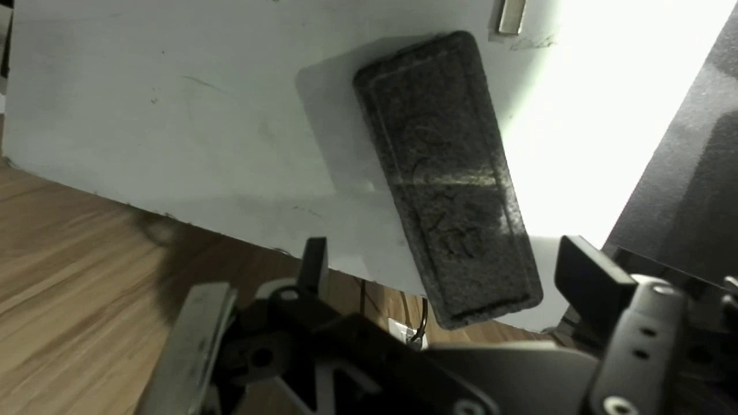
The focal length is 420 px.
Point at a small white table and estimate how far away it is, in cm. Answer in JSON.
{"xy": [189, 126], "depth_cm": 20.9}
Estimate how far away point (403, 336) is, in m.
0.791
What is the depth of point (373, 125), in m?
0.193
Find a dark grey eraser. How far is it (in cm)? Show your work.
Location: (444, 173)
Endpoints: (409, 46), (490, 319)
Size in the image = √((490 − 409)² + (319 − 46)²) = 285 px
Actual size ≈ 13.5 cm
Distance from the camera = focal length × actual size / size in the image = 420 × 13.5 / 285 = 19.9 cm
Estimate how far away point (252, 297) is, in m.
0.714
